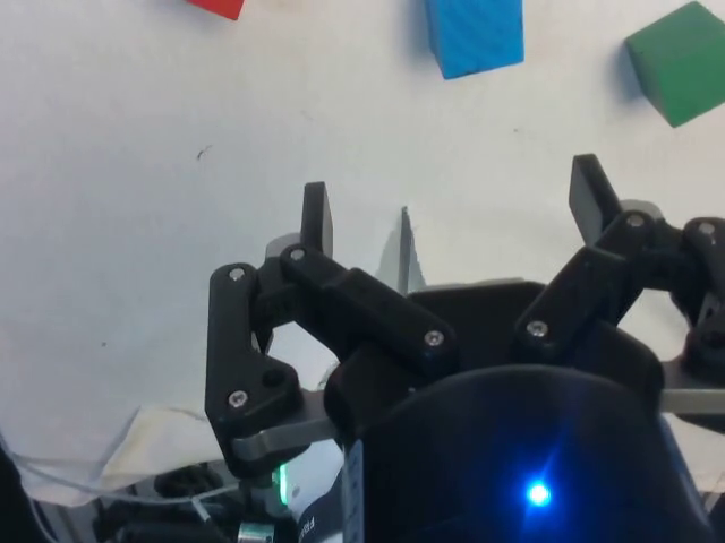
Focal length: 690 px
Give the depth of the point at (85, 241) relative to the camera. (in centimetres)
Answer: 53.2 cm
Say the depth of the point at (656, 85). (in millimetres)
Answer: 444 mm
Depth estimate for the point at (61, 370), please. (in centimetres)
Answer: 62.0 cm
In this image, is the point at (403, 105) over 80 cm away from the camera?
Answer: no
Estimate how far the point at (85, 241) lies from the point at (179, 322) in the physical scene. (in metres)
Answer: 0.106 m
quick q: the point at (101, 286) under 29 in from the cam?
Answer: yes
